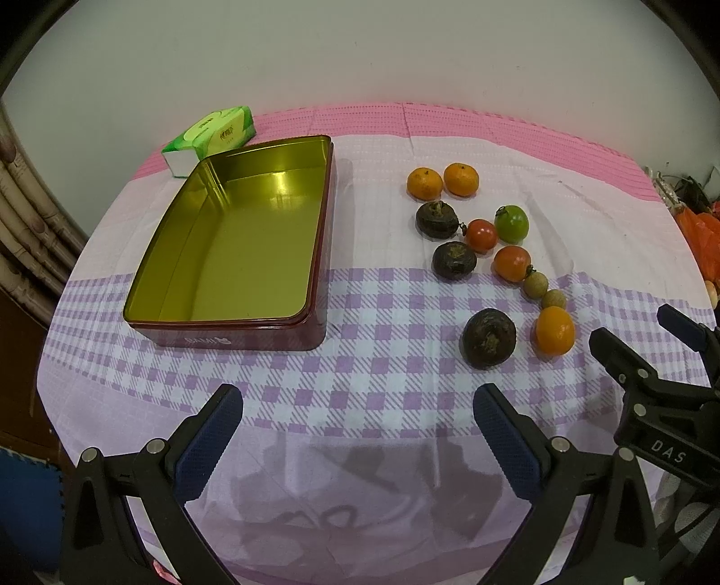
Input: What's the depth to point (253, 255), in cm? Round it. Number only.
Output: 25
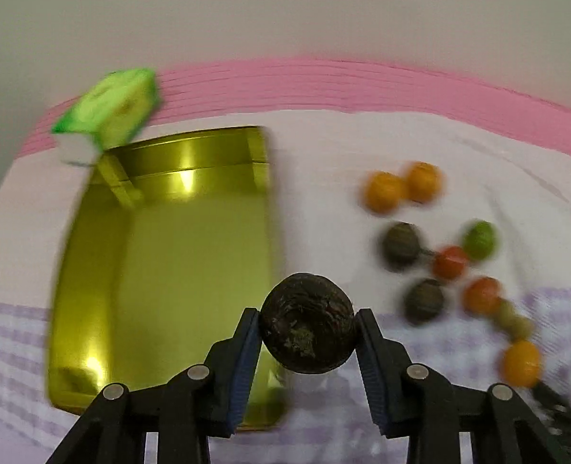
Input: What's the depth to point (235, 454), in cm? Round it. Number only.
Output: 16
